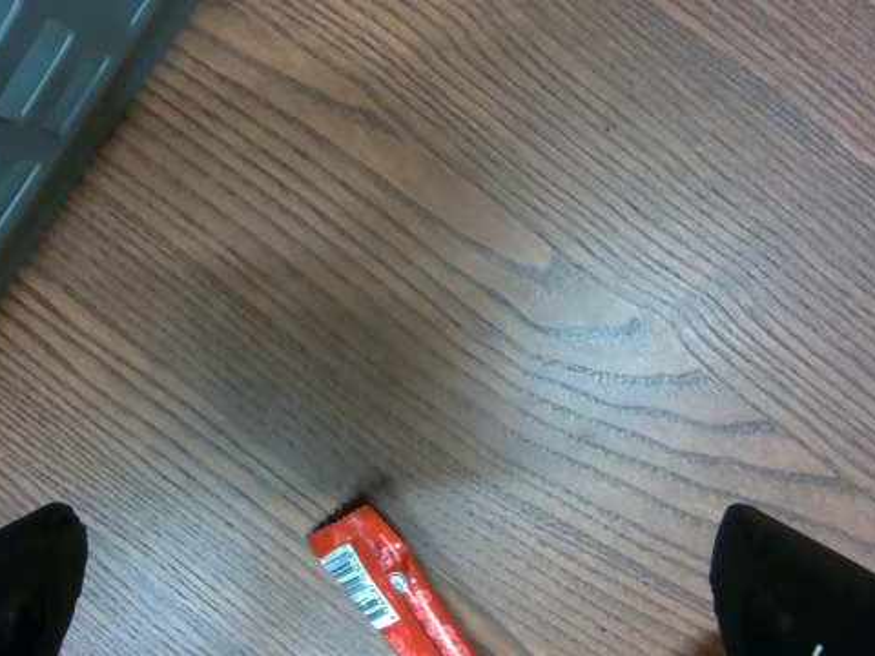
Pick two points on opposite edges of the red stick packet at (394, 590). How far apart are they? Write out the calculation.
Physical size: about 2.6 cm
Opposite edges: (364, 615), (420, 571)
Size in pixels = sqrt((420 - 364)^2 + (615 - 571)^2) = 71 px
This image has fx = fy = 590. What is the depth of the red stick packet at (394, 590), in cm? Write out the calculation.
Distance = focal length * physical size / size in pixels = 590 * 2.6 / 71 = 21.6 cm
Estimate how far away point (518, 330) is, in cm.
22.0
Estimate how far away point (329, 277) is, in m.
0.220
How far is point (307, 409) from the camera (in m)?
0.225
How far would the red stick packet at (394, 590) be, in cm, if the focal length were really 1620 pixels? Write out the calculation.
Distance = focal length * physical size / size in pixels = 1620 * 2.6 / 71 = 59.3 cm
